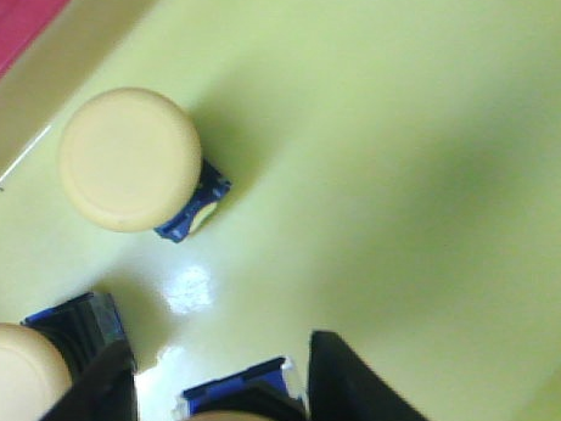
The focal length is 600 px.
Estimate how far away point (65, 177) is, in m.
0.160
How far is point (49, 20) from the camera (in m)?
0.209
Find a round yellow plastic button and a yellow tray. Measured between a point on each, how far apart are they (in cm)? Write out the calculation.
Round yellow plastic button: at (129, 162), depth ≈ 15.8 cm
Yellow tray: at (397, 101), depth ≈ 22.5 cm
Offset in the image plane ≈ 9.5 cm
Depth offset = 22.5 − 15.8 = 6.7 cm
Total distance = √(offset in the image plane² + depth offset²) = √(9.5² + 6.7²) = 11.6 cm
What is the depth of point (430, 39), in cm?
22.4
